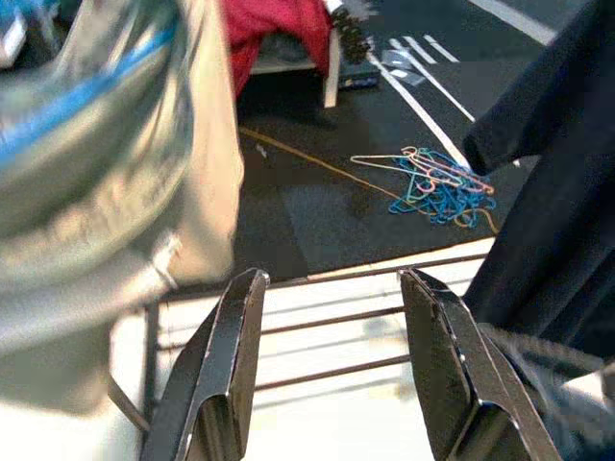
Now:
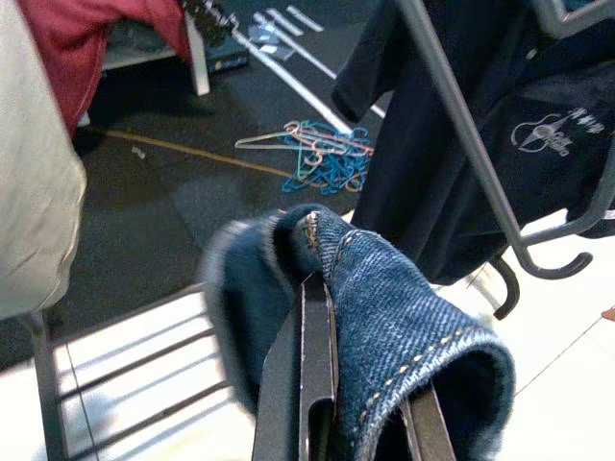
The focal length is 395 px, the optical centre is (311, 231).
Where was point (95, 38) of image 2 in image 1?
[250, 46]
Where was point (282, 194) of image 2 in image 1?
[387, 214]
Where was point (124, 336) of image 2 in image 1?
hidden
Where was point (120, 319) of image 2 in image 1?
[218, 296]
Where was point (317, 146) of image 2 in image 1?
[432, 174]
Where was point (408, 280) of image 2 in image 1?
on the gripper
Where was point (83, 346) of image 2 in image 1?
[183, 312]
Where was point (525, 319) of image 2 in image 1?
out of view
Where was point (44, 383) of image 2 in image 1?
[150, 334]
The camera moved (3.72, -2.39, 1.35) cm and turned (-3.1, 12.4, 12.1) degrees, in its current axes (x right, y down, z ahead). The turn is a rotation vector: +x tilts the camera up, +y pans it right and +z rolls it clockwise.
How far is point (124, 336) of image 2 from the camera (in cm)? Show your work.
In image 1: hidden, so can't triangulate
Depth by eye ~ 86.8 cm
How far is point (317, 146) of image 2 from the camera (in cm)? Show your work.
In image 1: (432, 174)
Lens distortion: small
Without the rotation = (432, 174) rotated by (3.1, -12.4, -12.1) degrees = (328, 140)
Parallax in x = 328 - 317 = 11 px
Pixels from centre = 328 - 311 = 17 px
Depth = (focal length * move right - pixels from centre * move ahead) / parallax = (395 * 3.72 - 17 * 1.35) / 11 = (1469.4 - 22.95) / 11 = 1446.45 / 11 = 131.5 cm
